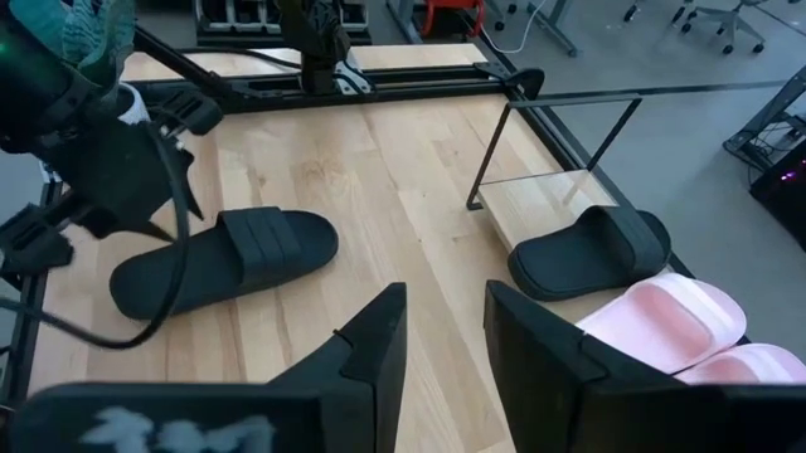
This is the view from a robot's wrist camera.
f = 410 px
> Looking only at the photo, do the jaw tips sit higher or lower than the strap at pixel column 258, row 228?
The jaw tips are lower in the photo.
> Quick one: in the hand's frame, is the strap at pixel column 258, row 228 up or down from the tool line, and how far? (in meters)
Move 0.103 meters down.
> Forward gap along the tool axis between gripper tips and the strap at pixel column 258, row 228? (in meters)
0.329 meters along the approach axis.
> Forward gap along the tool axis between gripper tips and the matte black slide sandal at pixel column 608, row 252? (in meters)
0.343 meters along the approach axis.
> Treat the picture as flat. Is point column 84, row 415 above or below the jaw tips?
Point column 84, row 415 appears below the jaw tips in the picture.
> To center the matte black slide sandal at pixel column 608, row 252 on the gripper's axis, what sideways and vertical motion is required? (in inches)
Move 9.0 inches right and 5.5 inches down.
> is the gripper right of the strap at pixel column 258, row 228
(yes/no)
yes
